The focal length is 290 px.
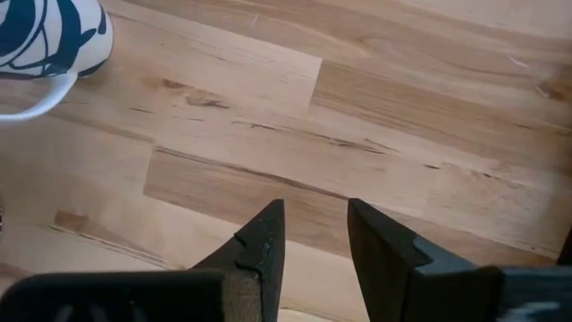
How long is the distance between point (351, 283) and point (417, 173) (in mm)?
96

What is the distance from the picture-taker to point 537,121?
199 mm

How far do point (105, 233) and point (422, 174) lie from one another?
244 millimetres

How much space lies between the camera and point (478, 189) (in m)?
0.206

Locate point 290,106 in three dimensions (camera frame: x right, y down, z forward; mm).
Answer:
(0, -39, 207)

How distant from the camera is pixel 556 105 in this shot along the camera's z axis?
19.7cm

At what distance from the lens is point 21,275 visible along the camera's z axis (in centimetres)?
23.2

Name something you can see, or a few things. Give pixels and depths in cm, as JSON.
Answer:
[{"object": "blue-patterned mug", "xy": [45, 36], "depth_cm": 15.0}]

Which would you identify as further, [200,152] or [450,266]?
[200,152]

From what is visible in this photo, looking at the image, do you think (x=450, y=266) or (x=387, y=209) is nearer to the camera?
(x=450, y=266)

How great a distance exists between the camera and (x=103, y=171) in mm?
220

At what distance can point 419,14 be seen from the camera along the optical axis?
195 millimetres

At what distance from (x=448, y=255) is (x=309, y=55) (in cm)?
16.9

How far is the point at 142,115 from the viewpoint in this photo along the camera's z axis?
214 mm

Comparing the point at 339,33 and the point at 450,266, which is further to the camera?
the point at 339,33

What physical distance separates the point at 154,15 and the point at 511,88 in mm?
255

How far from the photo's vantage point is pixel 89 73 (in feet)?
0.670

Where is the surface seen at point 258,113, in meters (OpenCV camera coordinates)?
(-0.023, -0.035, 0.209)
